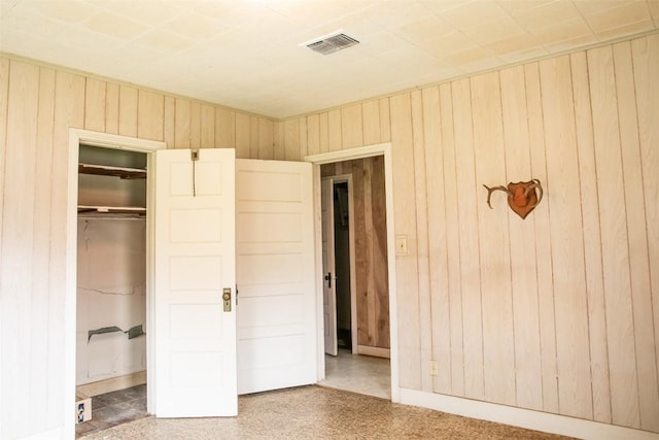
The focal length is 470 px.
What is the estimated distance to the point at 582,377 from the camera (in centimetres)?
315

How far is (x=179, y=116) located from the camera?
411 cm

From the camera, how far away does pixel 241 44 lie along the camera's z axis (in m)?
3.06

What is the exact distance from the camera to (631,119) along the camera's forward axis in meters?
3.02

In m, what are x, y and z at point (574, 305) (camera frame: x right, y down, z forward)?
(1.67, 0.58, 3.20)

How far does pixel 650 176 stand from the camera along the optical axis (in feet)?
9.71

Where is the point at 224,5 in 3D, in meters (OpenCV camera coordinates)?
(-0.57, -1.16, 2.53)

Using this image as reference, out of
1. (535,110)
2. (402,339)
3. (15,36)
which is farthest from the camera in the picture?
(402,339)

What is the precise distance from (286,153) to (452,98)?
1.86 meters

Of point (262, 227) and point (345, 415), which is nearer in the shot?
point (345, 415)

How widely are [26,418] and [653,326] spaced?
4.10 meters

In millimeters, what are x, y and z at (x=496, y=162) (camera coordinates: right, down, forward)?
(1269, -437, 3547)

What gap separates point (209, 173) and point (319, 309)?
1.77m

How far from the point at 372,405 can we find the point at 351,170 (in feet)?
9.87

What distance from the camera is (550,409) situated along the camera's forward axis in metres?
3.26

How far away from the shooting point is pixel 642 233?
9.77ft

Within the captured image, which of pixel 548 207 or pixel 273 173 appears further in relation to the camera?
pixel 273 173

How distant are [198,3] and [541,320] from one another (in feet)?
9.87

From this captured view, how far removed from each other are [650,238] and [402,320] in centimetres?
190

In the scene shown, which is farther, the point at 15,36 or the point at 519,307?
the point at 519,307

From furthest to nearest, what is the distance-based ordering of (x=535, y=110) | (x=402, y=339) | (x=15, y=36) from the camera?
1. (x=402, y=339)
2. (x=535, y=110)
3. (x=15, y=36)

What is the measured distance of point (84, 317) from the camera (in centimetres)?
443

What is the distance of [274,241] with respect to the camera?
443 centimetres
